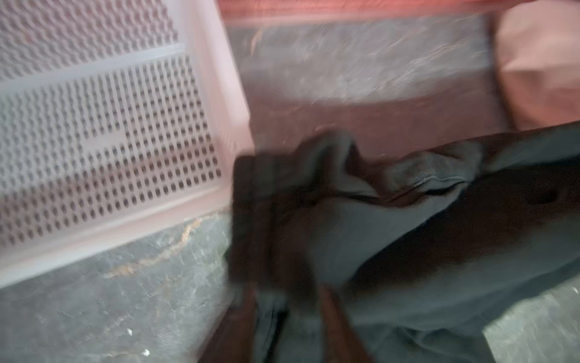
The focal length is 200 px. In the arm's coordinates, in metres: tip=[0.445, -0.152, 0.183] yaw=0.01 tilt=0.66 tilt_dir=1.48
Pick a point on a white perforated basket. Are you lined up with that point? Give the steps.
White perforated basket: pixel (125, 116)
Where the gripper would land if lowered vertically: (274, 250)
Offset right in the image ~ -0.198 m
Offset up in the image ~ 0.161 m
Image right, in the arm's axes = (cos(yaw), sin(yaw)) = (cos(0.01), sin(0.01)) = (1.000, 0.010)
Image up, in the arm's axes = (-sin(yaw), cos(yaw)) = (-0.010, 1.000)
Move = offset right * image right + offset up * image up = -0.198 * (1.000, 0.010) + 0.161 * (-0.010, 1.000) = (-0.200, 0.159) m
New position = tip + move = (0.445, -0.152) + (-0.200, 0.159) = (0.245, 0.007) m
Distance to move = sqrt((-0.200)**2 + 0.159**2) = 0.256 m
Lined up (within 0.02 m)? 0.256 >= 0.02, so no
